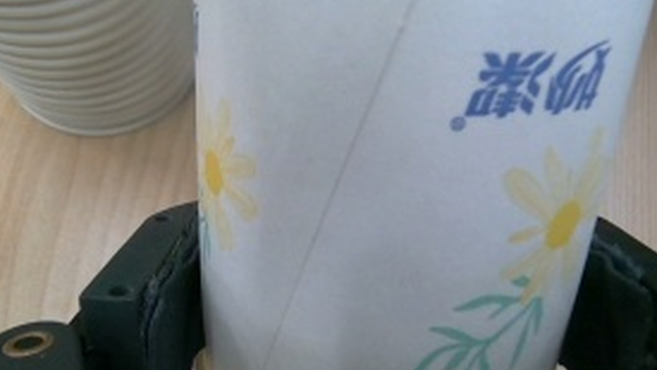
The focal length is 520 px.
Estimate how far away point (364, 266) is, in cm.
6.3
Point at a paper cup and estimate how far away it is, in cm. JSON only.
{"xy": [416, 70], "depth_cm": 5.2}
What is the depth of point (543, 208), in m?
0.061
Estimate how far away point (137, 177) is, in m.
0.185
